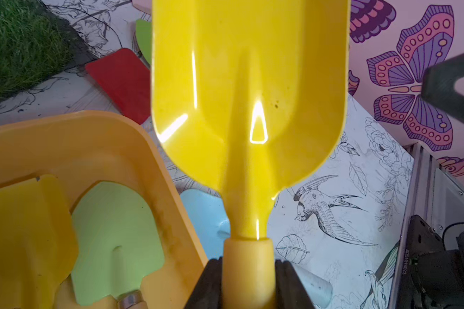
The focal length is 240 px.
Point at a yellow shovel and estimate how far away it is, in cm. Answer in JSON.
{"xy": [250, 59], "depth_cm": 9.3}
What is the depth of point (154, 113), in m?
0.081
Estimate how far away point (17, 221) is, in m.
0.185
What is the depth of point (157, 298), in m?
0.214
